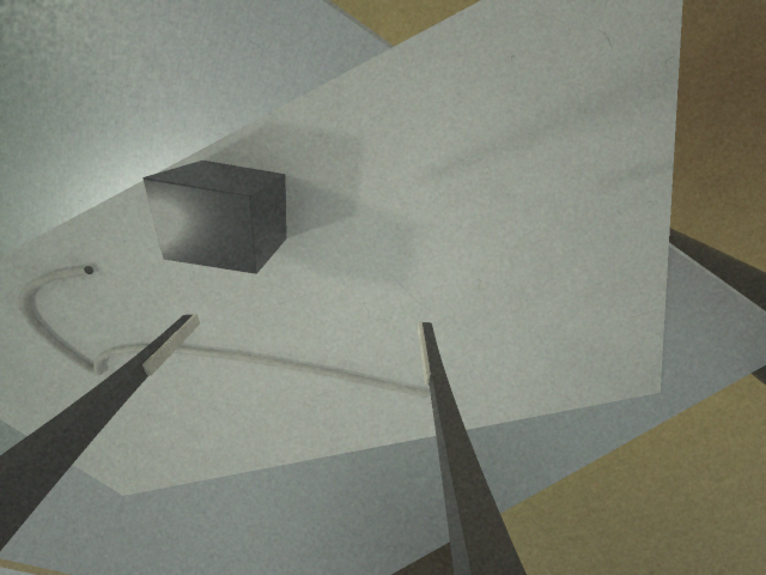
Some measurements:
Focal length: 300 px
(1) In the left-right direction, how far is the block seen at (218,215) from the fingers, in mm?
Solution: 54 mm to the left
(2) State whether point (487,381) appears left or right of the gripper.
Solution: right
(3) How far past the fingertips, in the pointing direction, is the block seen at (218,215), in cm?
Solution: approx. 4.8 cm
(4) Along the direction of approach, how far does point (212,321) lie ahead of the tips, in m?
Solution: approx. 0.109 m
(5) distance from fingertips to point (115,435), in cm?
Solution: approx. 40.5 cm
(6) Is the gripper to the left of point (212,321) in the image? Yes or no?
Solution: no
